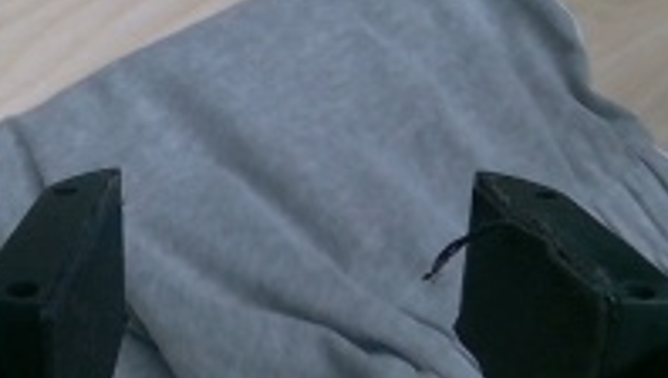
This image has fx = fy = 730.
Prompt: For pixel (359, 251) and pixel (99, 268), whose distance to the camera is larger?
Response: pixel (359, 251)

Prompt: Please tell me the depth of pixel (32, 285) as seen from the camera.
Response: approximately 7.2 centimeters

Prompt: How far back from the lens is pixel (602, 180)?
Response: approximately 27.0 centimeters

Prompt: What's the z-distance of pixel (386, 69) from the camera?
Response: approximately 25.6 centimeters

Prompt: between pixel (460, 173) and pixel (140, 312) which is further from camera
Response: pixel (460, 173)

